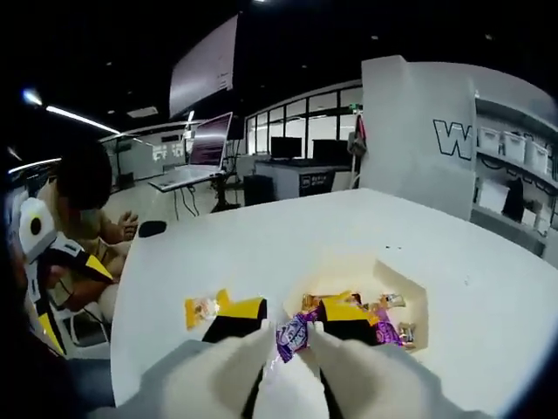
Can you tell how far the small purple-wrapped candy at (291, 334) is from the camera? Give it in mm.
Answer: 115 millimetres
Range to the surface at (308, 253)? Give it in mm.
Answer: 394 millimetres
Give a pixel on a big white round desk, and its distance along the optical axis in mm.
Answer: (261, 236), 467 millimetres
